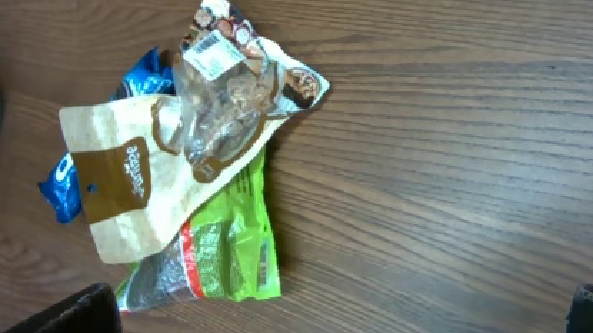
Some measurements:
1. depth of the spot at pixel (12, 259)
Tell me briefly.
About 56.3 centimeters.
2. Could you work out the distance between the spot at pixel (337, 256) and the spot at pixel (193, 267)? Tell me briefly.
Around 11.6 centimeters.
3. what depth is the spot at pixel (337, 256) at
Tell me briefly.
The depth is 37.5 centimeters.
4. Measure how much further back the spot at pixel (35, 259) is relative to the spot at pixel (476, 220). Tell me briefly.
The gap is 21.8 centimeters.
5. Work out how far the spot at pixel (193, 267) is from the camera's viewpoint. Tell me briefly.
It's roughly 38.5 centimeters from the lens.
6. Estimate the real-world distance between the spot at pixel (383, 123) and the spot at pixel (12, 259). Tell me briefly.
roughly 45.9 centimeters
